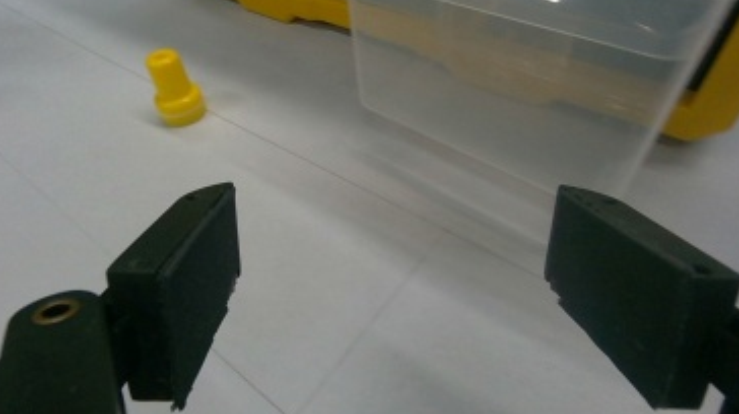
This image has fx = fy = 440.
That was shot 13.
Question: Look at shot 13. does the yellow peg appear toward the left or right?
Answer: left

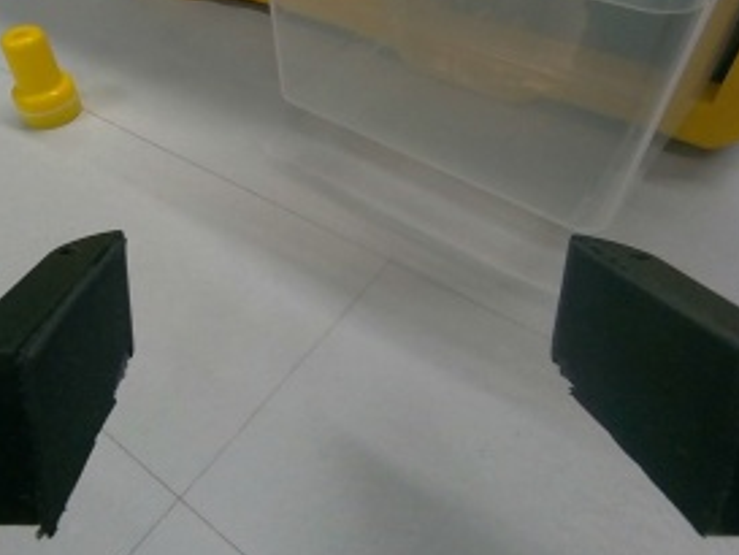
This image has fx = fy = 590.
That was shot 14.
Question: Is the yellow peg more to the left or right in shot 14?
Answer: left

